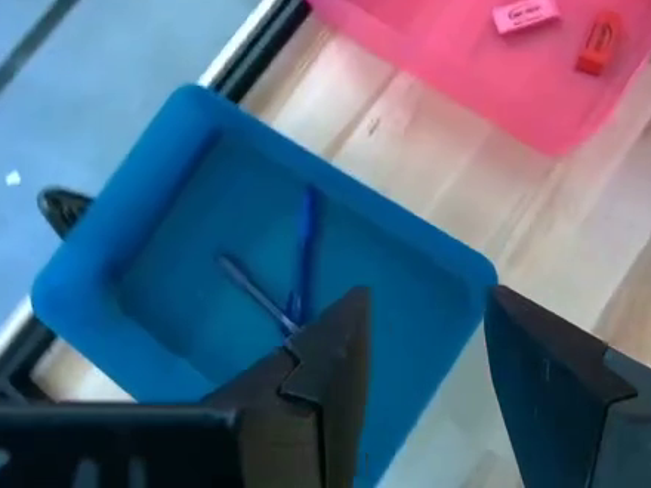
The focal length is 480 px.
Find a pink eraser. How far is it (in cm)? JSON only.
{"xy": [531, 12], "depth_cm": 37.2}
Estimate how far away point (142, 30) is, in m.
1.425
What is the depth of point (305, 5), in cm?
39.9
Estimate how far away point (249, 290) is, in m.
0.355
